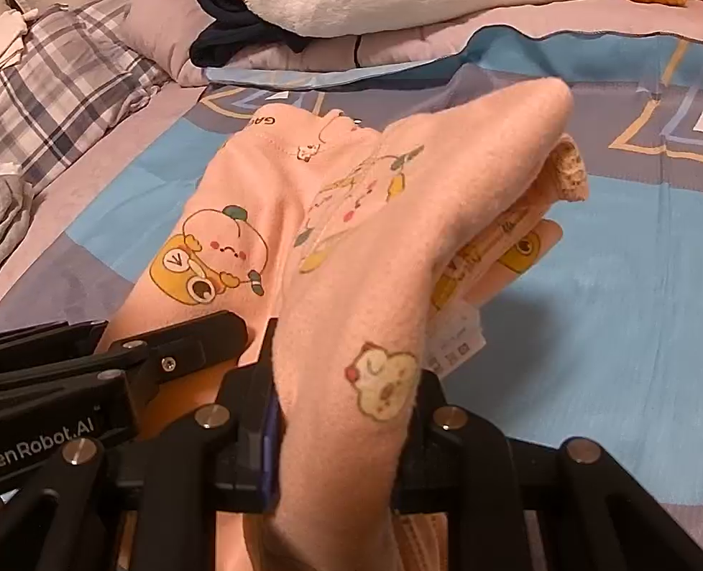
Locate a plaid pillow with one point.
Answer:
(59, 75)

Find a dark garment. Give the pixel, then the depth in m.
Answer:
(239, 29), 0.609 m

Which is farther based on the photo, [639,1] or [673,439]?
[639,1]

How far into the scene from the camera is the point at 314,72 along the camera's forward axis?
0.608m

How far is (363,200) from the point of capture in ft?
0.398

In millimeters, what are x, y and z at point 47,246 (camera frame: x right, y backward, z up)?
(-418, -504, 39)

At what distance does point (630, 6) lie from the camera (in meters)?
0.365

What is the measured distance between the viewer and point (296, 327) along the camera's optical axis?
95mm

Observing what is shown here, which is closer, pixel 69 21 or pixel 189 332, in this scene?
pixel 189 332

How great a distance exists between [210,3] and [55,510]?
2.483ft

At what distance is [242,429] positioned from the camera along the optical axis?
8.0cm

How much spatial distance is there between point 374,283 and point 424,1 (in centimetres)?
50.0

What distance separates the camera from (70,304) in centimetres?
39.2

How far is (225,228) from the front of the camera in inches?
6.81

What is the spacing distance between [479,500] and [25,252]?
2.213 ft

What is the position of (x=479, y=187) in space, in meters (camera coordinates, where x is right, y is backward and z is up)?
(0.025, -0.082, 0.018)

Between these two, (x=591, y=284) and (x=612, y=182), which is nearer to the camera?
(x=591, y=284)

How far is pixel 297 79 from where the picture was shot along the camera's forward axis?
0.601 m

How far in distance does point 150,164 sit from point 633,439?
59.9cm
